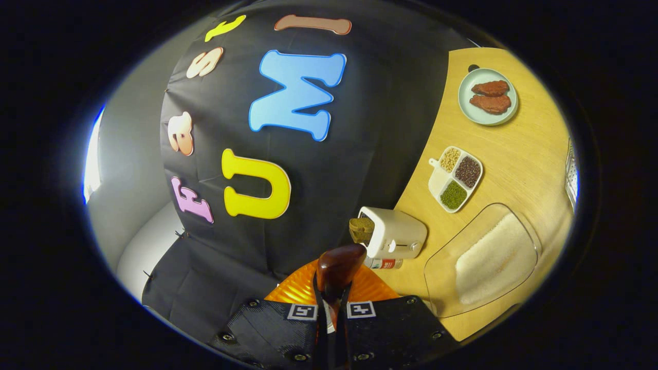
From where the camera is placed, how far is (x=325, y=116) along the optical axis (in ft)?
1.598

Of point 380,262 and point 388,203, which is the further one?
point 388,203

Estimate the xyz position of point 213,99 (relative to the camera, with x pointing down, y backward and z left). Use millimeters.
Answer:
(-414, -445, 477)

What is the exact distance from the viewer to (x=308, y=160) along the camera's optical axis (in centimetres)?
56.9

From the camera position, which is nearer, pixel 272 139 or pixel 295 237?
pixel 272 139

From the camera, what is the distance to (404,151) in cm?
54.2

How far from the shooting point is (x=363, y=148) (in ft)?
1.765

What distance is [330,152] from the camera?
55.1 centimetres

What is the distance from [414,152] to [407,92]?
256 mm

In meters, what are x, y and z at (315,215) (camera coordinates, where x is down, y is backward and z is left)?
(0.124, -0.671, 0.059)

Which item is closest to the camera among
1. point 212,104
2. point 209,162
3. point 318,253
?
point 212,104

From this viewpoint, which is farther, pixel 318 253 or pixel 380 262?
pixel 318 253

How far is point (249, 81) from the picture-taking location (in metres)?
0.415

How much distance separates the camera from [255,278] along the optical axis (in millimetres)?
703

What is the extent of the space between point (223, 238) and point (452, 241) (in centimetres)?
94.4

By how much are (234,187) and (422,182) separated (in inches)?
30.13

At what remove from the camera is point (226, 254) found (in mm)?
677

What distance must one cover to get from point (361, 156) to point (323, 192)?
8.32 inches

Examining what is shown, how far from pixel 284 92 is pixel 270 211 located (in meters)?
0.528

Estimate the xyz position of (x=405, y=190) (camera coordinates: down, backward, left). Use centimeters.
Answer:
(0.9, -63.7, -31.6)

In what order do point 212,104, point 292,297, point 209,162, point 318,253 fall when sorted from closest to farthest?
point 292,297 → point 212,104 → point 209,162 → point 318,253

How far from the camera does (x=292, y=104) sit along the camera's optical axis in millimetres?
462

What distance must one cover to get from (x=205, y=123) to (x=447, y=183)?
928 mm
